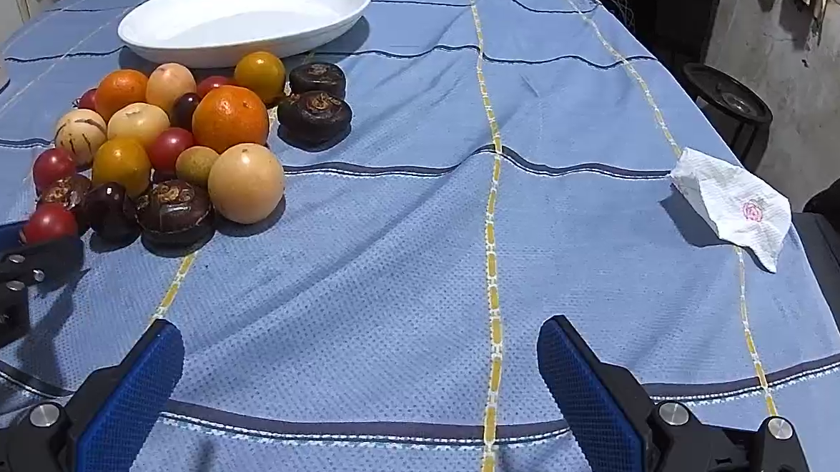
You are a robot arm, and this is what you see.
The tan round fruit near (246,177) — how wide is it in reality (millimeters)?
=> 39
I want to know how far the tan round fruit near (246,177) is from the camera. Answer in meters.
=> 0.211
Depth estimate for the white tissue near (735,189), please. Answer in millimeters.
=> 203
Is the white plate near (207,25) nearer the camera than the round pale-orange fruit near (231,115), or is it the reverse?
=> round pale-orange fruit
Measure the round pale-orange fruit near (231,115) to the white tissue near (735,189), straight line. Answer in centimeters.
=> 31.4
